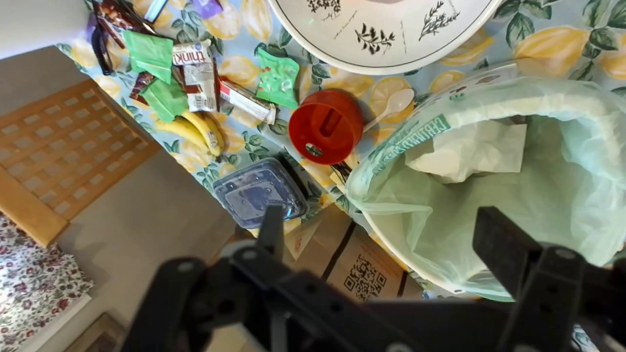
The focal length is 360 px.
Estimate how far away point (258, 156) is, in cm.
79.3
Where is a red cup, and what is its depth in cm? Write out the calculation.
Position in the image: (327, 126)
Opposite edges: (300, 154), (355, 98)
Size in pixels = √((355 − 300)² + (154 − 98)²) = 78 px
True size ≈ 14.1 cm
Depth = focal length × true size / size in pixels = 360 × 14.1 / 78 = 65.1 cm
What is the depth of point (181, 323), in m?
0.09
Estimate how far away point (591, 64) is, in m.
0.46
